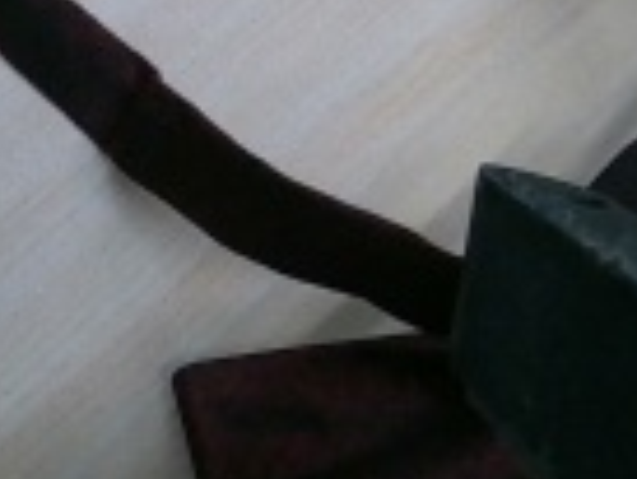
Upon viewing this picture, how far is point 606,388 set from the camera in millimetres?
86

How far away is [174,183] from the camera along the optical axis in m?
0.147

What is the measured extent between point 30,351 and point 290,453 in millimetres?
38

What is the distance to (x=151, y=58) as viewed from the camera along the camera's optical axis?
15.7cm

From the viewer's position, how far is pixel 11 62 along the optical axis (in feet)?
0.494

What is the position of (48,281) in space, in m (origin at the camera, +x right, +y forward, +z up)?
(-0.038, 0.141, -0.006)

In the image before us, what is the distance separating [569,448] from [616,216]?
2.0 cm

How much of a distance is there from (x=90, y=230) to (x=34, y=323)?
16 millimetres

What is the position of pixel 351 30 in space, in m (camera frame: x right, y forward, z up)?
(0.005, 0.166, 0.033)

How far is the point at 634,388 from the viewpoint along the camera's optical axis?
0.271 feet

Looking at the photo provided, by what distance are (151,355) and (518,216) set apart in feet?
0.203

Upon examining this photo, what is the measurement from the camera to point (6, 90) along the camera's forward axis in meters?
0.149

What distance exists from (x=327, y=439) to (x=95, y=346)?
0.033 m

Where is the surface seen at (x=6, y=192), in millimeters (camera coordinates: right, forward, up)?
(-46, 144, 7)

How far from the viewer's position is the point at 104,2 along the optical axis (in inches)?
6.25

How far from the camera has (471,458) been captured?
0.442 ft

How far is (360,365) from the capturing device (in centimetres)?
13.8
